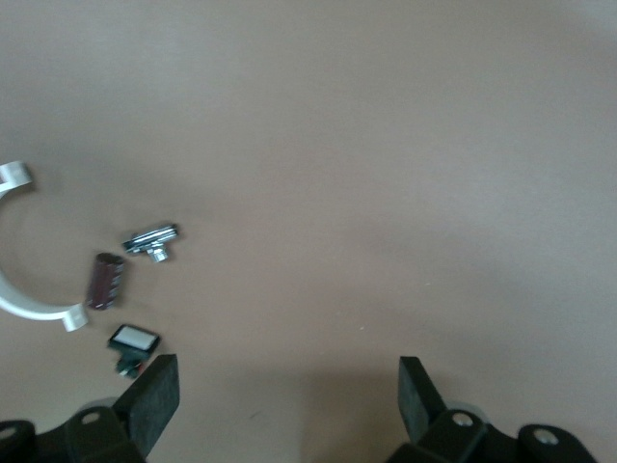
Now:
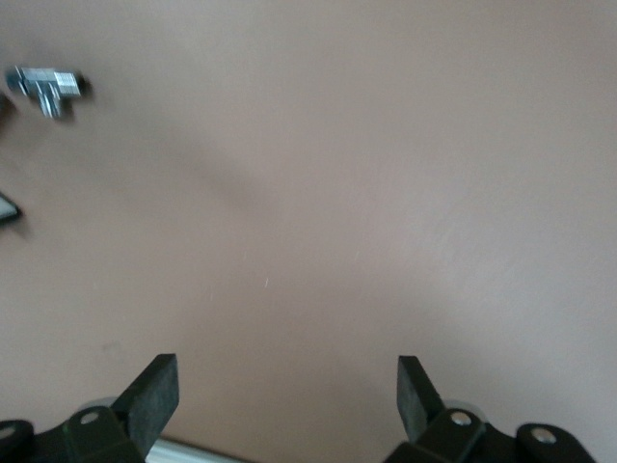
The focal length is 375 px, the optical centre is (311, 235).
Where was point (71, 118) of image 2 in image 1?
[174, 255]
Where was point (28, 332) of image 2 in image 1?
[192, 422]
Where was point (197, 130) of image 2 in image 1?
[270, 230]
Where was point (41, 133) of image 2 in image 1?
[156, 274]
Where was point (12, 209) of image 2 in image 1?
[153, 337]
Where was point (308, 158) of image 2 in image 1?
[364, 220]
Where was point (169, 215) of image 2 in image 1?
[269, 301]
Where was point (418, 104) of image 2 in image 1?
[439, 145]
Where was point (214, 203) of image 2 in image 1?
[301, 280]
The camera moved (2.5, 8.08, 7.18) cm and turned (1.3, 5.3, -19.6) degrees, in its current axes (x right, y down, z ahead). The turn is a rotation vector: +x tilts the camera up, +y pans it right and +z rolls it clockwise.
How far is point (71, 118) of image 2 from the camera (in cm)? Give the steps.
Same point in image 1: (174, 255)
Lens distortion: small
With the camera's turn undone = (174, 255) rotated by (-1.3, -5.3, 19.6) degrees = (134, 209)
Disparity in y = 209 - 118 = 91 px
Pixels from centre = 209 - 235 = -26 px
Depth = (focal length * move down - pixels from centre * move ahead) / disparity = (375 * 8.08 - (-26) * 7.18) / 91 = (3030 - (-186.68)) / 91 = 3216.68 / 91 = 35.3 cm
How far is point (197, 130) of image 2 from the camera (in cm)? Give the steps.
Same point in image 1: (270, 230)
Lens distortion: small
With the camera's turn undone = (270, 230) rotated by (-1.3, -5.3, 19.6) degrees = (238, 219)
Disparity in y = 219 - 130 = 89 px
Pixels from centre = 219 - 235 = -16 px
Depth = (focal length * move down - pixels from centre * move ahead) / disparity = (375 * 8.08 - (-16) * 7.18) / 89 = (3030 - (-114.88)) / 89 = 3144.88 / 89 = 35.3 cm
